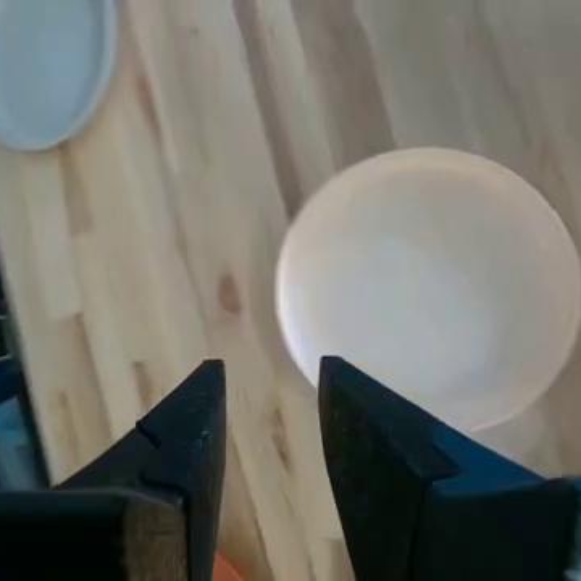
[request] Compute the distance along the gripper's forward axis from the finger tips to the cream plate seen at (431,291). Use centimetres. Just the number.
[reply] 23.4
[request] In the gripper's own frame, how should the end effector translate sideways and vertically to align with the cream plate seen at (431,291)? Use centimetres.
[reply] right 12.8, down 6.7
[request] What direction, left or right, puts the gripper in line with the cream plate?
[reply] right
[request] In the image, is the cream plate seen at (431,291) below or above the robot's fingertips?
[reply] above
